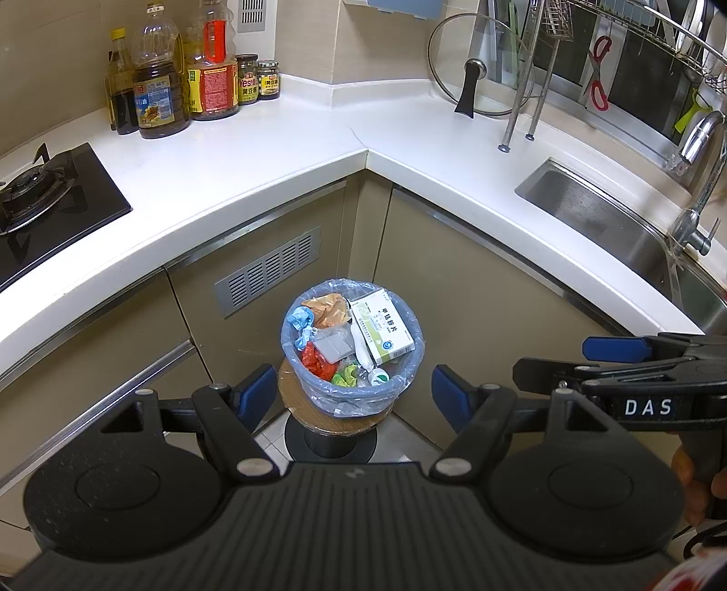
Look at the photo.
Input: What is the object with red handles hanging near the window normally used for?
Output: Cutting things
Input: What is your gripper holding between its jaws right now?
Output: Nothing
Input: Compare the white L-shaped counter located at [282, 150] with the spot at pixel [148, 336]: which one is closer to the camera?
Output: spot at pixel [148, 336]
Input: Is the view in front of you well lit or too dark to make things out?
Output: Well lit
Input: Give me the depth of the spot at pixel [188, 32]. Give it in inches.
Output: 18.9
